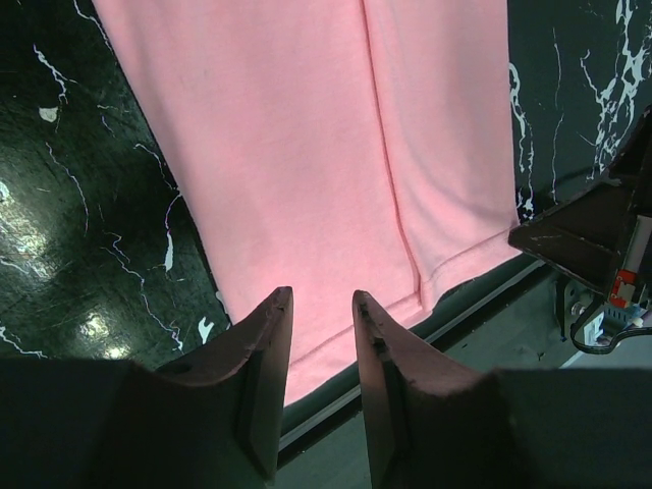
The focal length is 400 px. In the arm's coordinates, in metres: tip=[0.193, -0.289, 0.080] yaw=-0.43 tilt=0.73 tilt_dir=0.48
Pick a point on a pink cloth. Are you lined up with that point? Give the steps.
Pink cloth: pixel (333, 132)
Where the gripper would land, going straight down: (261, 249)
Error right in the image ≈ 0.040 m
Error up in the image ≈ 0.058 m
Image right, in the arm's axes = (cos(yaw), sin(yaw)) = (cos(-0.43), sin(-0.43)) = (0.909, -0.417)
Image up, in the arm's axes = (-sin(yaw), cos(yaw)) = (0.417, 0.909)
Move = error right × image right + error up × image up = 0.040 × (0.909, -0.417) + 0.058 × (0.417, 0.909) = (0.061, 0.036) m
New position = tip + move = (0.193, -0.289) + (0.061, 0.036) = (0.254, -0.253) m
Distance to move = √(0.061² + 0.036²) = 0.071 m
Lined up (within 0.02 m)? 0.071 ≥ 0.02, so no
